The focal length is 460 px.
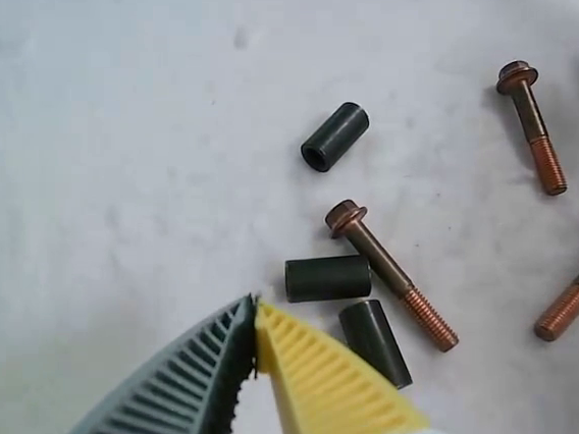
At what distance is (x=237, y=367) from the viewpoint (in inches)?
4.24

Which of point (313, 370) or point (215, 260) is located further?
point (215, 260)

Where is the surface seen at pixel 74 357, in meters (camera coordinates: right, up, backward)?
(-0.087, -0.057, -0.186)

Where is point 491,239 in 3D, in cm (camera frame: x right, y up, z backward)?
(9.1, -1.0, -20.9)

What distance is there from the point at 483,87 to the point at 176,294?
18.9 centimetres

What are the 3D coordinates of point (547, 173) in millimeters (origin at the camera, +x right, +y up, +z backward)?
(120, 20, -217)

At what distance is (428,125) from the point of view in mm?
235

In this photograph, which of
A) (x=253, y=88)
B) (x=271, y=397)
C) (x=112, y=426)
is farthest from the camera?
(x=253, y=88)

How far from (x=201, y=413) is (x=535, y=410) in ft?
0.48

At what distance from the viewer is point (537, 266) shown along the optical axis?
203mm

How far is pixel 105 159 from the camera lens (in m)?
0.23

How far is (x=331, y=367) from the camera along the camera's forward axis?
0.10 meters

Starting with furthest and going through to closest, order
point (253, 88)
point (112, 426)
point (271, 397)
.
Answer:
point (253, 88)
point (271, 397)
point (112, 426)

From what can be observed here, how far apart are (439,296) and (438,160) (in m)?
0.07

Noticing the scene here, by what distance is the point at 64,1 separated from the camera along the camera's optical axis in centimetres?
27.6

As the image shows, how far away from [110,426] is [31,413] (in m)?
0.12

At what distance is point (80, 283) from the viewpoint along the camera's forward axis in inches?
7.85

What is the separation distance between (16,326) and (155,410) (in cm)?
13.8

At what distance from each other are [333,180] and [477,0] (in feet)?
0.50

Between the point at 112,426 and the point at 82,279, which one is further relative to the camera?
the point at 82,279

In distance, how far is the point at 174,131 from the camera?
0.763 ft

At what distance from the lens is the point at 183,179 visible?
222mm

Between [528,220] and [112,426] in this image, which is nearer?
[112,426]
